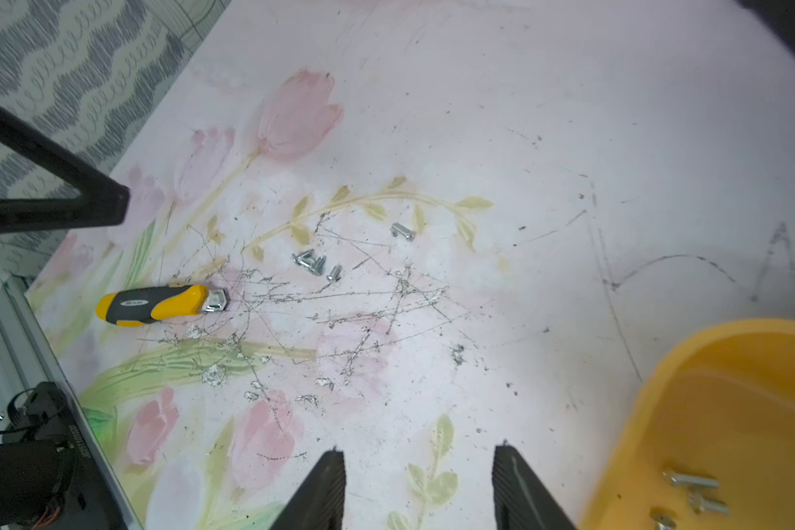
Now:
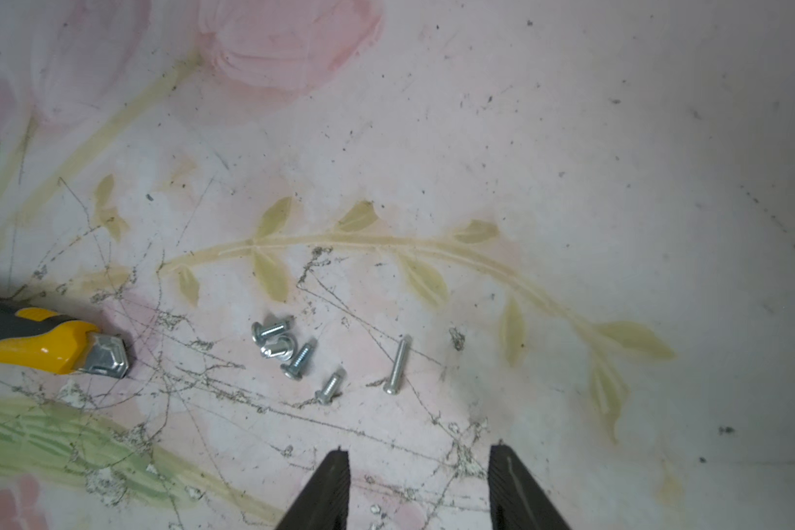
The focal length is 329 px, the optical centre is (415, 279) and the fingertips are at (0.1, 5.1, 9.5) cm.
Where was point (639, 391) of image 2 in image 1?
[481, 225]
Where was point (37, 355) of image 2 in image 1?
[180, 303]
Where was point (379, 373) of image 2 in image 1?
[358, 261]
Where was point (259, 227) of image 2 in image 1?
[293, 214]
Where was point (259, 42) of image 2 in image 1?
[288, 135]
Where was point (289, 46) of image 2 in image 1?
[302, 133]
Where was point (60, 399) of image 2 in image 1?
[186, 337]
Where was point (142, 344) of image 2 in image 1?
[233, 291]
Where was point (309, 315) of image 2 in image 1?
[321, 246]
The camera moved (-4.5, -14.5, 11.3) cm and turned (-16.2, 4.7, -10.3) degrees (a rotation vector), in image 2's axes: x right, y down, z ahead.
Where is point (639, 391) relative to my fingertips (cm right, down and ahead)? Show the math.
Match in image 1: (481, 225)
Lens distortion: small
With the camera's turn undone = (481, 225) rotated by (16.2, -4.7, 10.3) degrees = (476, 136)
Shift in y = 136 - 391 = -255 px
Pixels from centre = 136 - 279 = -143 px
Depth = (focal length * move down - pixels from centre * move ahead) / shift = (329 * (-14.5) - (-143) * 11.3) / (-255) = (-4770.5 - (-1615.9)) / (-255) = -3154.6 / (-255) = 12.4 cm
Right of the camera: about 8.5 cm
Down from the camera: about 4.0 cm
From the fingertips = (right, down, depth) - fingertips = (8.5, 4.0, 12.4) - (0.1, 5.1, 9.5) = (8.4, -1.1, 2.9) cm
Between the fingers? no
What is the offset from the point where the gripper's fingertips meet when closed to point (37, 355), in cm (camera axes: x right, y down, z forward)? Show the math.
Match in image 1: (180, 303)
Lens distortion: small
With the camera's turn undone = (180, 303) rotated by (16.2, -4.7, 10.3) degrees = (134, 157)
Shift in y = 157 - 355 = -198 px
Pixels from centre = 157 - 279 = -122 px
Depth = (focal length * move down - pixels from centre * move ahead) / shift = (329 * (-14.5) - (-122) * 11.3) / (-198) = (-4770.5 - (-1378.6)) / (-198) = -3391.9 / (-198) = 17.1 cm
Right of the camera: about -19.7 cm
Down from the camera: about 3.7 cm
From the fingertips = (right, down, depth) - fingertips = (-19.7, 3.7, 17.1) - (0.1, 5.1, 9.5) = (-19.8, -1.4, 7.6) cm
Between the fingers? no
